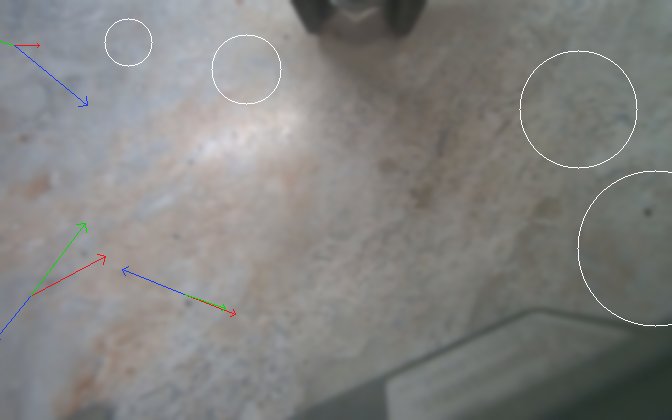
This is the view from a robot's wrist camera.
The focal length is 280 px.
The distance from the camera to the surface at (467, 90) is 0.08 metres.
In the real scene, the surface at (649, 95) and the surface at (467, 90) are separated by 0.05 metres, point to point.
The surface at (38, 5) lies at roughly 0.12 metres from the camera.
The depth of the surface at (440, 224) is 0.08 metres.
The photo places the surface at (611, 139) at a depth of 0.07 metres.
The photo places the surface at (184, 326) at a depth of 0.08 metres.
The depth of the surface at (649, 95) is 0.07 metres.
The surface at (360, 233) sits 0.08 metres from the camera.
